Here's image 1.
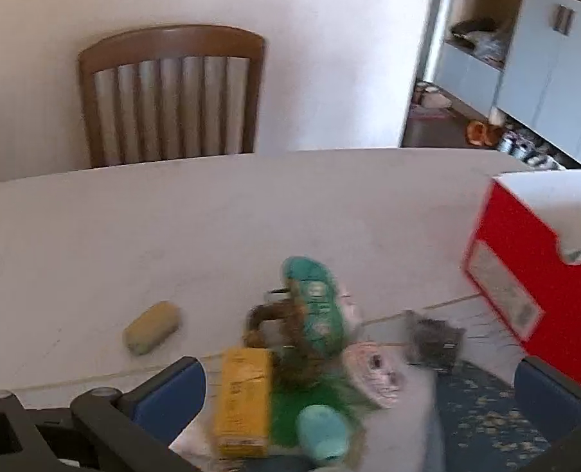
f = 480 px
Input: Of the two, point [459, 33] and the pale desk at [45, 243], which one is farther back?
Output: point [459, 33]
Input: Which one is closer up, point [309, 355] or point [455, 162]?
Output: point [309, 355]
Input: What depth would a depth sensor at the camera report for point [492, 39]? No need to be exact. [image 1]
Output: 2.17 metres
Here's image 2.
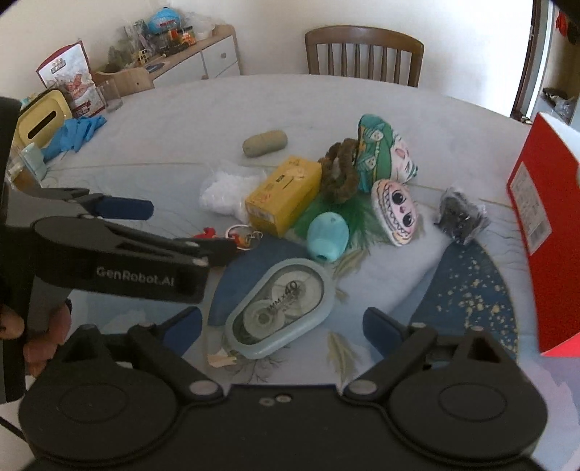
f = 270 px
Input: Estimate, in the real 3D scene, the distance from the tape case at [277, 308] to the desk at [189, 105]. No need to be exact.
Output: 0.40 metres
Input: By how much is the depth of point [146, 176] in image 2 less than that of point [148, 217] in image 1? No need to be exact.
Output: 0.20 metres
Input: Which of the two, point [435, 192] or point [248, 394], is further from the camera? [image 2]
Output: point [435, 192]
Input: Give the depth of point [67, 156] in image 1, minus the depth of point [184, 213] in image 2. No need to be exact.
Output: 0.85 metres
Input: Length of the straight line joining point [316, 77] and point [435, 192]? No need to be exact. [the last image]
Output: 0.32 metres
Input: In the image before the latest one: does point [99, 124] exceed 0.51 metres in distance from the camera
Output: yes
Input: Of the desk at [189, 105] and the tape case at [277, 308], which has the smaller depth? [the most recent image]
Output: the tape case
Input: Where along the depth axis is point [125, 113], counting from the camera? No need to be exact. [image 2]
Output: 0.45 metres
